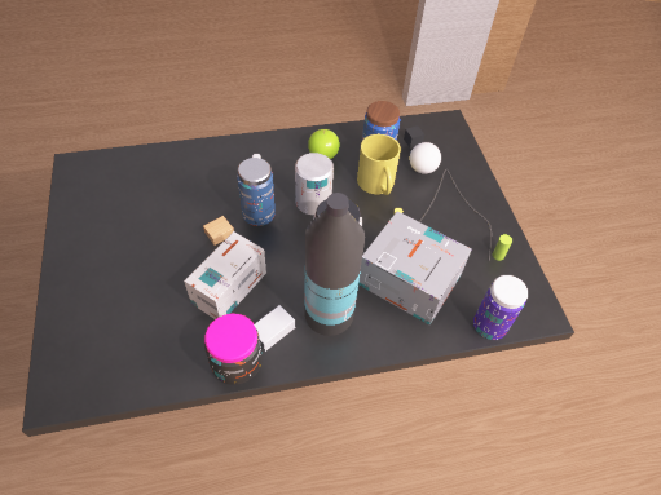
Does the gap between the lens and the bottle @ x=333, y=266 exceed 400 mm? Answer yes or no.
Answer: Yes.
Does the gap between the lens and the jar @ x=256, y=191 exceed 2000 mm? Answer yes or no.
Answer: No.
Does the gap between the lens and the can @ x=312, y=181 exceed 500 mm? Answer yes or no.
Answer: Yes.
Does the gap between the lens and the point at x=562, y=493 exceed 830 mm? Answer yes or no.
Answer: Yes.
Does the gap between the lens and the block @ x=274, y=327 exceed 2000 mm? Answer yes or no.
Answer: No.
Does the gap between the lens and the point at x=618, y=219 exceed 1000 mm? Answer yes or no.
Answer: Yes.
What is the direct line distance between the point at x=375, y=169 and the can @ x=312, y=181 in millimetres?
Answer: I get 146 mm.
